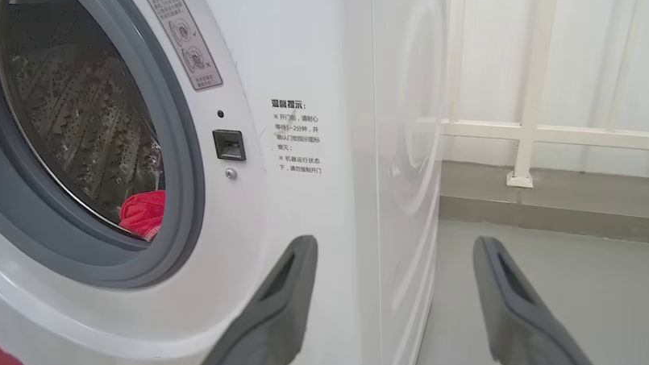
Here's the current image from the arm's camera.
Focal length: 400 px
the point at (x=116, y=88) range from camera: 66.1 centimetres
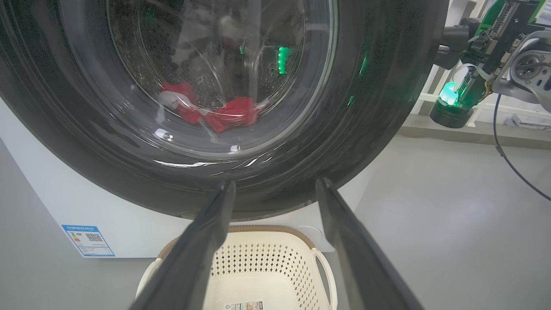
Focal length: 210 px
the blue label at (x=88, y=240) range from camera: 41.0 centimetres
